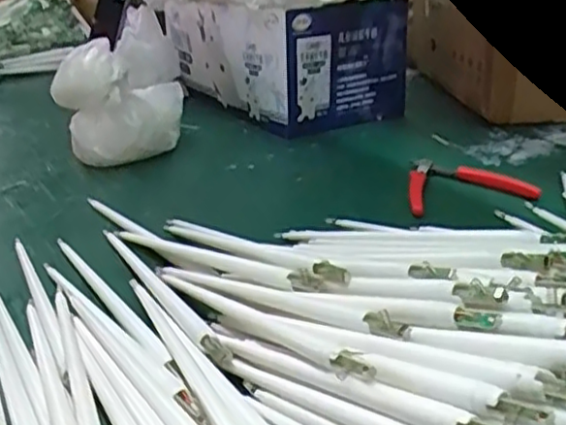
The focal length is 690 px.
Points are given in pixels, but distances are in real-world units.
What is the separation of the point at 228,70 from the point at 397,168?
0.249 meters

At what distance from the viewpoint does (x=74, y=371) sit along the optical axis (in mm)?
336

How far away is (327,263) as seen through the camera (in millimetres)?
362

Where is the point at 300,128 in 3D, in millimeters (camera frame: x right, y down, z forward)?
(19, -90, 739)

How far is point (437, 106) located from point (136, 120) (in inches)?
15.37

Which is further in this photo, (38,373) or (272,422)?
(38,373)

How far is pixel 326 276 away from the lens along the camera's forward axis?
0.362m

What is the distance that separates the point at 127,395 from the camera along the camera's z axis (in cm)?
31.9

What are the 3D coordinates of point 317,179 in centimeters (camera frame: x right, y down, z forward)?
(3.2, -3.1, 63.3)

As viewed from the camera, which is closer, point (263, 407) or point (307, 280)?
point (263, 407)

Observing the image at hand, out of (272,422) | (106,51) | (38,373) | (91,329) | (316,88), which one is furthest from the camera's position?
(316,88)

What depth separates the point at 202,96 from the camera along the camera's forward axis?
860mm

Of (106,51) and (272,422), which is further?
(106,51)

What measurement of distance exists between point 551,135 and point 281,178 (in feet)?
0.969

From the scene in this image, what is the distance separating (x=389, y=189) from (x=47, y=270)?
0.306 metres

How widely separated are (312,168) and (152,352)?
33.7 cm

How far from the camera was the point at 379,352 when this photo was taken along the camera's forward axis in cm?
29.3

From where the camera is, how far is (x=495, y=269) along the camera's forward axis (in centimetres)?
33.5

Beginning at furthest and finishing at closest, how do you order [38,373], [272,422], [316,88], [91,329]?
[316,88] > [91,329] > [38,373] > [272,422]

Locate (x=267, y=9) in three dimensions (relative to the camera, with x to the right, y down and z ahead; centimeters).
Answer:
(-1.6, -20.5, 69.5)

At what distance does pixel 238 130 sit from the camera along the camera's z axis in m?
0.762

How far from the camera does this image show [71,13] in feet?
3.944

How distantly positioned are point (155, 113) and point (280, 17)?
158 mm
